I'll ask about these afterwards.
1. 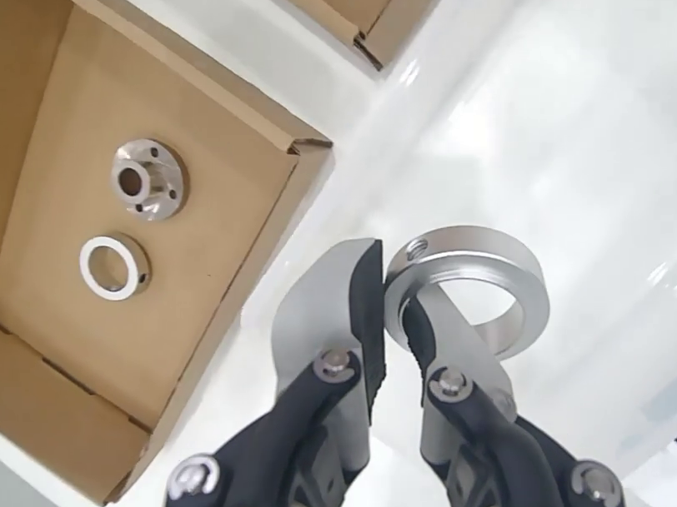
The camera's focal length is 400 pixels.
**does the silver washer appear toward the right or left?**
left

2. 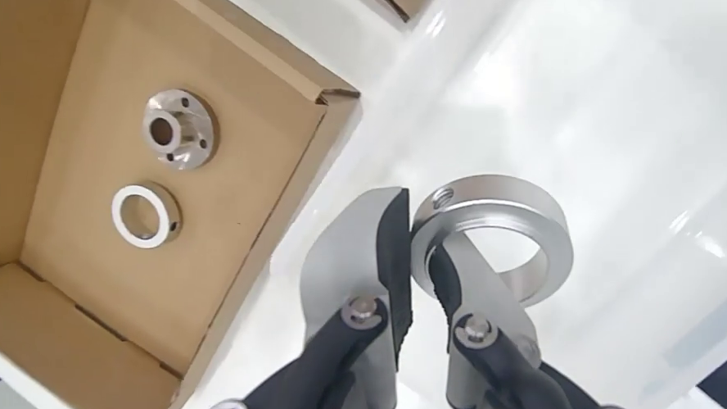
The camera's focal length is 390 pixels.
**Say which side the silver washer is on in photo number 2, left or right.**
left

